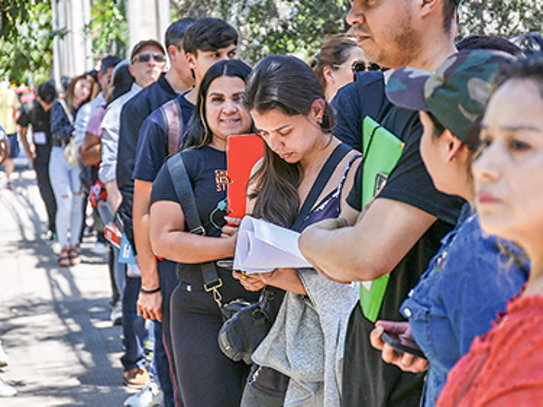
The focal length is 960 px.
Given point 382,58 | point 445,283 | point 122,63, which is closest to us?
point 445,283

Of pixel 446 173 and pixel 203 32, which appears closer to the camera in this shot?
pixel 446 173

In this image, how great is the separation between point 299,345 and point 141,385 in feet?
11.9

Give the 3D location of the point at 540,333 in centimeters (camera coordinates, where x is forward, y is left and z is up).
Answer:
(137, -39, -19)

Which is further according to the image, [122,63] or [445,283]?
[122,63]

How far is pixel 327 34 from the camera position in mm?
6750

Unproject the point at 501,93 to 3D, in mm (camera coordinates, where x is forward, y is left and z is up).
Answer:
(1494, -361, 172)

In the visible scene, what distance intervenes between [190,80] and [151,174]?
36.3 inches

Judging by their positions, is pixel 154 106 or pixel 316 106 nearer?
pixel 316 106

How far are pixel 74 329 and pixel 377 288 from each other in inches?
246

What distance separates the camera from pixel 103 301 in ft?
30.5

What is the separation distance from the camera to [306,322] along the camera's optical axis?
307 centimetres

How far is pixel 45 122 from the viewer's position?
39.0 feet

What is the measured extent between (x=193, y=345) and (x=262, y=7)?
12.6 ft

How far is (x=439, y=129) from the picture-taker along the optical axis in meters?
1.88

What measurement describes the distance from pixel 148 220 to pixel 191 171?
2.23 feet

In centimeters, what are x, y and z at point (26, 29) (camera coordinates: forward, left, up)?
(741, 191, 135)

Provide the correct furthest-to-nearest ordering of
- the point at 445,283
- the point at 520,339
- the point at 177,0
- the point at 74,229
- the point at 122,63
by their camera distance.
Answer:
the point at 74,229, the point at 177,0, the point at 122,63, the point at 445,283, the point at 520,339

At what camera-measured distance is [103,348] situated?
758 centimetres

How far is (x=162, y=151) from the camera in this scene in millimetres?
4639

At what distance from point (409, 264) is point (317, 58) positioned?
2941 mm

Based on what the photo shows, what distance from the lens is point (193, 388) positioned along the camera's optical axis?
3.63 metres

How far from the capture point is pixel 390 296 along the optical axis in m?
2.35
